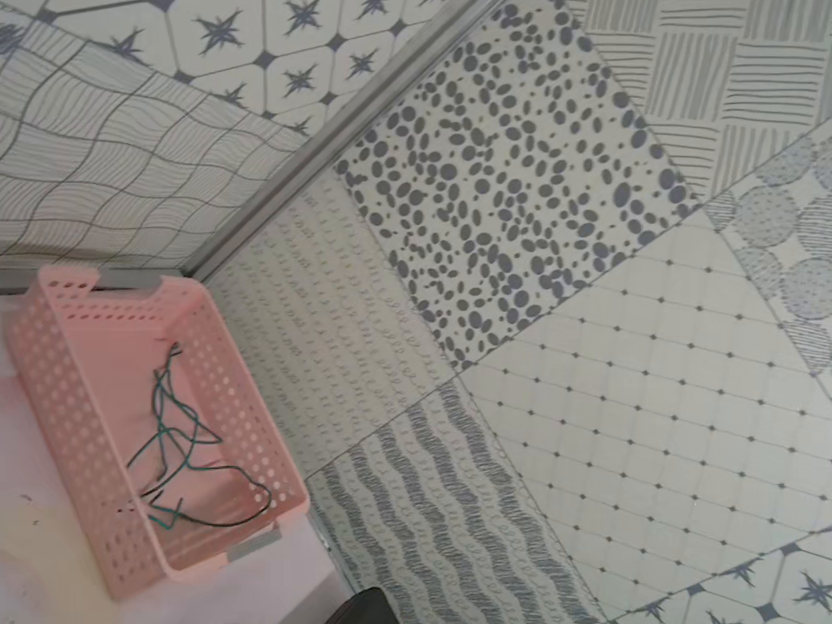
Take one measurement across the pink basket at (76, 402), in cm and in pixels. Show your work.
Real span ≈ 21.7 cm
Edges: (51, 451), (246, 367)
Span in pixels = sqrt((246 - 51)^2 + (451 - 367)^2) = 212 px
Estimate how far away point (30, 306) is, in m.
0.49
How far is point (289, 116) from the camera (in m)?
0.65
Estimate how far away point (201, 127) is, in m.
0.57
